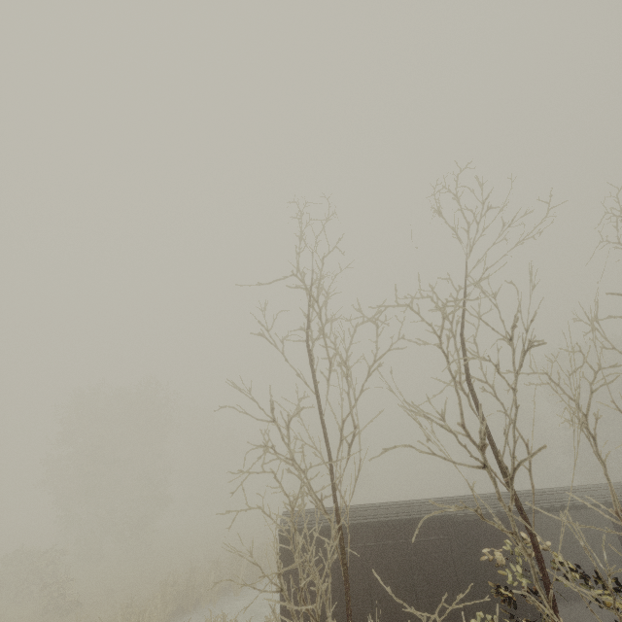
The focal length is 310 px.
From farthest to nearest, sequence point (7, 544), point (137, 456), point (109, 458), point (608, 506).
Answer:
point (7, 544) → point (137, 456) → point (109, 458) → point (608, 506)

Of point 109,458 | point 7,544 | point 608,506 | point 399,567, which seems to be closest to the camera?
point 399,567

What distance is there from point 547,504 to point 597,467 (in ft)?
114

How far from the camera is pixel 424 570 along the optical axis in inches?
370

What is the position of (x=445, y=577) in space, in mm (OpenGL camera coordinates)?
(4034, -7995, -9320)

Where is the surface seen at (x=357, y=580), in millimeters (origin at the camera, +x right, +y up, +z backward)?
(1374, -8028, -9258)

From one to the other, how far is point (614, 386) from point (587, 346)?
4742mm

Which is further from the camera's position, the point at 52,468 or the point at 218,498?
the point at 218,498

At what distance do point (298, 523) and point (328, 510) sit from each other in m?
1.40

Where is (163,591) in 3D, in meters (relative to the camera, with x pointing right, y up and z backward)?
(-8.14, -15.50, -17.19)

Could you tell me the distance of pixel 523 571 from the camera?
939 cm

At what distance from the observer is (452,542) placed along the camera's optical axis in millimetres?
9711

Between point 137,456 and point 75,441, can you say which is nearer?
point 75,441

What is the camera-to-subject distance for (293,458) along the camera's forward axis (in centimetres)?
571

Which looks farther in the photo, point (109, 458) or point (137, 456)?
point (137, 456)

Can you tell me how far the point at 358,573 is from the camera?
9.34m

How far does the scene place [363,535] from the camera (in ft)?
31.9
